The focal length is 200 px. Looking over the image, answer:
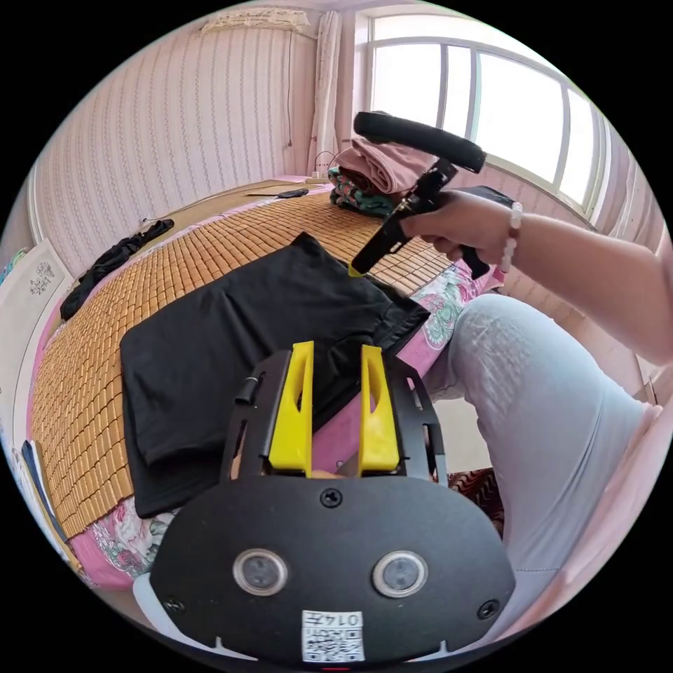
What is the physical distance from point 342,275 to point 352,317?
4.36 inches

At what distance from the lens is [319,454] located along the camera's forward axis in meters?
0.205

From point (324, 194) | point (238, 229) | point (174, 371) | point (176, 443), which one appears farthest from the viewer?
point (324, 194)

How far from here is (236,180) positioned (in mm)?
1325

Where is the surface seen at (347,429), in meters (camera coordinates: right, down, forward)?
(0.009, 0.102, 0.224)

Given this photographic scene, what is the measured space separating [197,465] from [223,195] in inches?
70.96

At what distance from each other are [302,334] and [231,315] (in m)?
0.133

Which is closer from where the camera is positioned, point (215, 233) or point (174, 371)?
point (174, 371)

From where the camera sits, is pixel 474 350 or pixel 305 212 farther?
pixel 305 212

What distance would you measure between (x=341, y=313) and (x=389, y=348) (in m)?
0.091

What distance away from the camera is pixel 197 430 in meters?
0.191

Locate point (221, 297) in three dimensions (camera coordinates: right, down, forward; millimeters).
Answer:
(-223, -87, 328)

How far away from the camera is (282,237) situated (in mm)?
518

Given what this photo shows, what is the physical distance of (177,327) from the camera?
0.280 meters

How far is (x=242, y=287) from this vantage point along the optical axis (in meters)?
0.346

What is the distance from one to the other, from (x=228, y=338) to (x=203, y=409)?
0.369ft

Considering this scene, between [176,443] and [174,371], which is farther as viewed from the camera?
[174,371]

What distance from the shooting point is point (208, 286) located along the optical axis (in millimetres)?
351

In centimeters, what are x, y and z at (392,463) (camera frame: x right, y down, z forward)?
(1.8, 4.1, 6.0)

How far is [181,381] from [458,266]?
0.645m

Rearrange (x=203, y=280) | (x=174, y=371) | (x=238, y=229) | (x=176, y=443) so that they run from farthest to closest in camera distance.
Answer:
(x=238, y=229)
(x=203, y=280)
(x=174, y=371)
(x=176, y=443)

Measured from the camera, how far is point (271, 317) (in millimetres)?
300

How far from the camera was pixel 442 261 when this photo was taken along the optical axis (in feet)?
1.477
